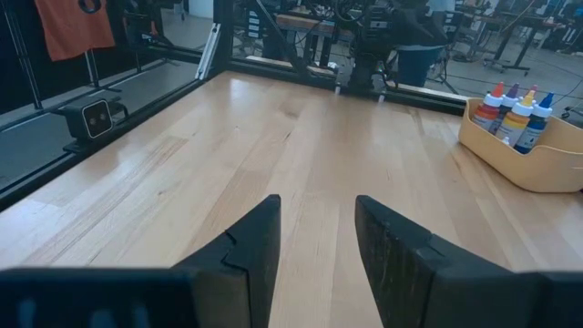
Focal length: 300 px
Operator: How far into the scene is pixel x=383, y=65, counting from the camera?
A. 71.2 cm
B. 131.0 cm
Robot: A.
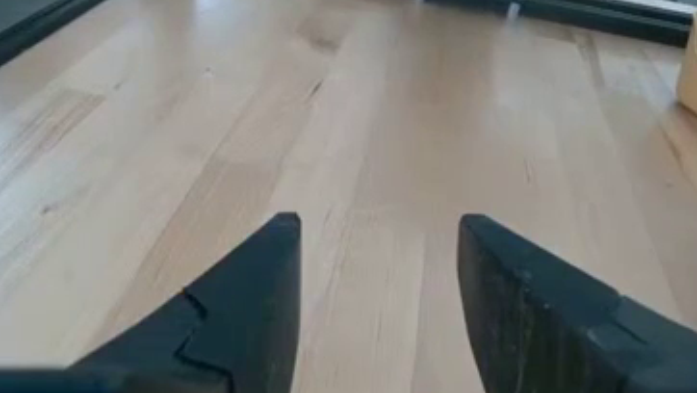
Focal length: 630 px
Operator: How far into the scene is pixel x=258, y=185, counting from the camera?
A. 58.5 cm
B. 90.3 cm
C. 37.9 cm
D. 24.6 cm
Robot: C.
